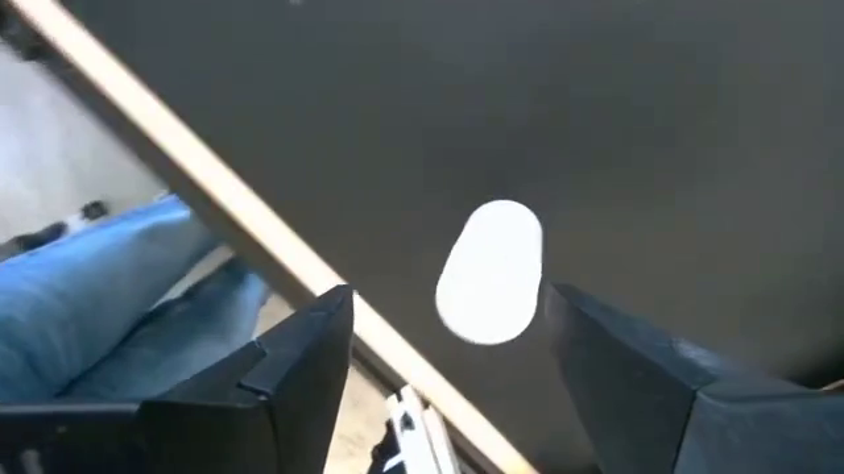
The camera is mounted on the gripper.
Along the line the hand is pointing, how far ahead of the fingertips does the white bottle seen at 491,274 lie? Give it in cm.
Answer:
About 2.5 cm.
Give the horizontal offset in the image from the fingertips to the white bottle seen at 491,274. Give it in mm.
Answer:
12 mm right.
